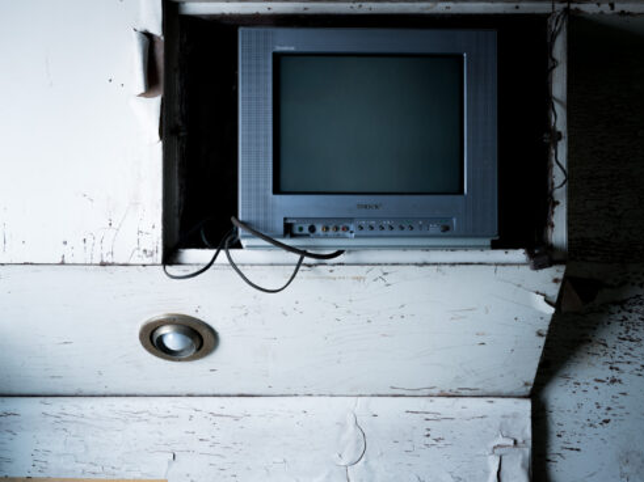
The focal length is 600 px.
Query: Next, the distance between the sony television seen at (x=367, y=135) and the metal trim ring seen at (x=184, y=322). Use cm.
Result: 39.6 centimetres
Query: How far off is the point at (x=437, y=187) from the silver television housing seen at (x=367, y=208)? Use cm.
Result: 10.3 centimetres
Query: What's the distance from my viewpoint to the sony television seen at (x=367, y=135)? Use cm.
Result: 83.6 centimetres
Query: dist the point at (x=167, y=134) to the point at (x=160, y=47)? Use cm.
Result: 12.1 centimetres
